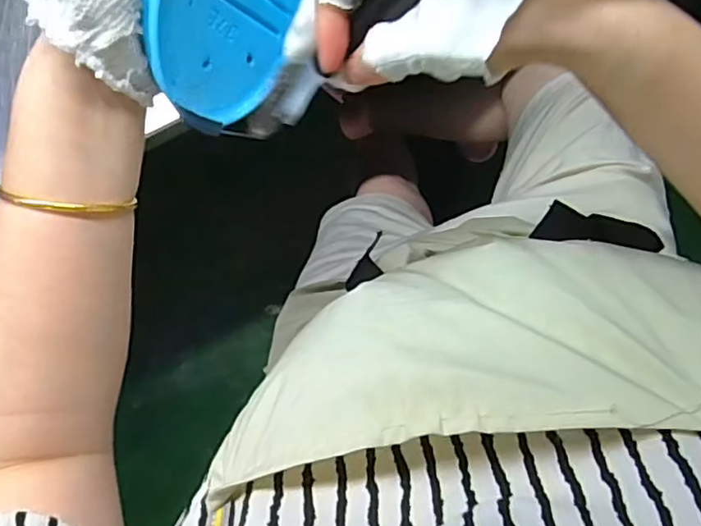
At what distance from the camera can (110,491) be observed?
13.24 inches

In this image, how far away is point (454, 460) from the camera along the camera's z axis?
23.4cm

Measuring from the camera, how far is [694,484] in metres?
0.18

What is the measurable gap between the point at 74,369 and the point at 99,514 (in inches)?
2.83

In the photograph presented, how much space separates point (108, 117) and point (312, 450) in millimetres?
180

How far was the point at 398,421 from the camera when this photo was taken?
0.732 ft

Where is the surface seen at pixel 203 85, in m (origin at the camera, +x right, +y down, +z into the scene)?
(-0.072, -0.089, 0.309)

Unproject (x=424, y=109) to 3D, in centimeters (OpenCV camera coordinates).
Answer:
(11.4, -22.9, 90.1)

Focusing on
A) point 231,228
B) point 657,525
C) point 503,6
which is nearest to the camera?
point 657,525

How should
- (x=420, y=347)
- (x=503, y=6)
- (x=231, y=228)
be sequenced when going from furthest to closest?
(x=231, y=228)
(x=420, y=347)
(x=503, y=6)

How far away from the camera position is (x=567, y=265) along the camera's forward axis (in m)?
0.28

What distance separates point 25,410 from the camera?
29.5 cm

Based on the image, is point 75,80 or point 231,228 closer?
point 75,80

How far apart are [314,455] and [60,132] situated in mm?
185

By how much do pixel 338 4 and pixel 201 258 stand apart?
1093mm

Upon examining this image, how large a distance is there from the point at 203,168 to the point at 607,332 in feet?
3.64

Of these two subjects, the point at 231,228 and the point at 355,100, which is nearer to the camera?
the point at 355,100

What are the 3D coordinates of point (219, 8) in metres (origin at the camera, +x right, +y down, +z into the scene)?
(-0.062, -0.124, 0.299)

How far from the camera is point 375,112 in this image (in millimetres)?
954

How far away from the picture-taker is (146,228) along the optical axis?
123.6 cm

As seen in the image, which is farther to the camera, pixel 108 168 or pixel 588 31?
pixel 108 168

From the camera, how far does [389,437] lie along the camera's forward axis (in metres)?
0.22

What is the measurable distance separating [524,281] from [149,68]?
0.20m
